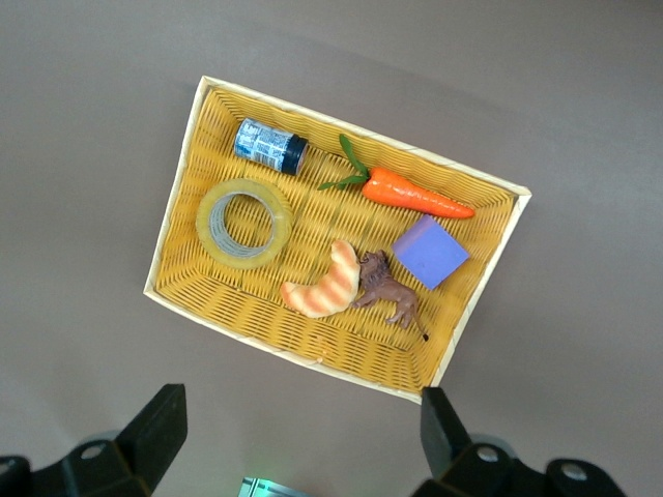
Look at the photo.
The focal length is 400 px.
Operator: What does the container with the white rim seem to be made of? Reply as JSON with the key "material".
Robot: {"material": "woven wicker"}
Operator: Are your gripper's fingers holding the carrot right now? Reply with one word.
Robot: No
Operator: Looking at this photo, what's the depth of the surface at (488, 294)?
Robot: 53.1 cm
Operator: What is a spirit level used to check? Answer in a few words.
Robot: Whether a surface is level or plumb
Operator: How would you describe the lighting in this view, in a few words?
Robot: Soft, fairly even lighting
